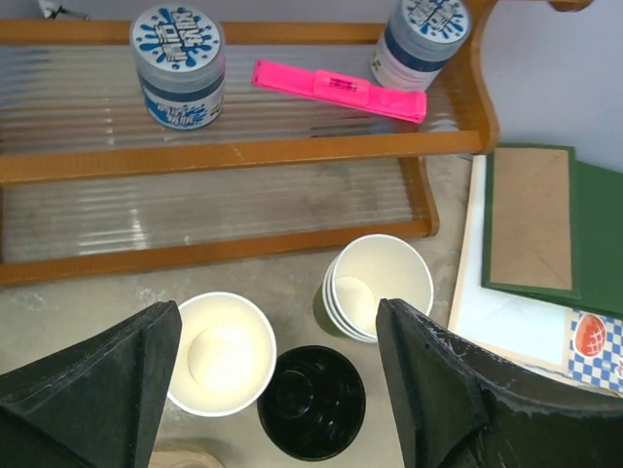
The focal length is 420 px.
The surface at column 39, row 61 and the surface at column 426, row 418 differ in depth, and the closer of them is the surface at column 426, row 418.
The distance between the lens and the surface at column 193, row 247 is 18in.
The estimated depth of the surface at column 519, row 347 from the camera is 20in.
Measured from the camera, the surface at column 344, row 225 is 20in away.
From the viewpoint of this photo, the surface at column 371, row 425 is 18in away.
